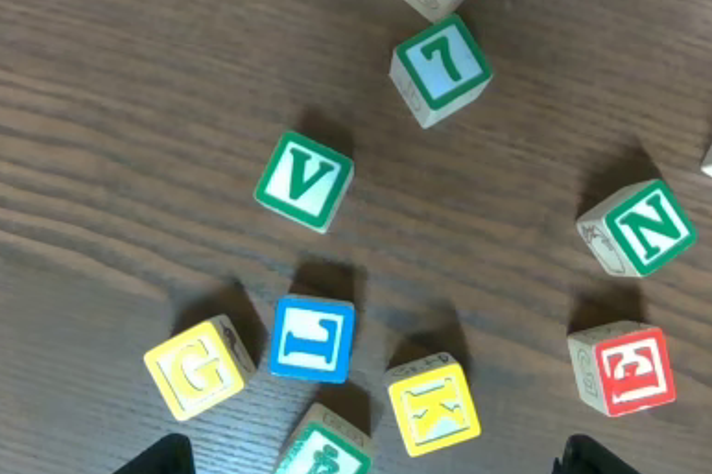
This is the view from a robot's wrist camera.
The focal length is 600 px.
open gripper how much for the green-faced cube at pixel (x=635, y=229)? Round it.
about 4 cm
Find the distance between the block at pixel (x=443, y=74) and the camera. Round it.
about 24 cm
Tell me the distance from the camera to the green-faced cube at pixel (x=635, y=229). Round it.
about 24 cm
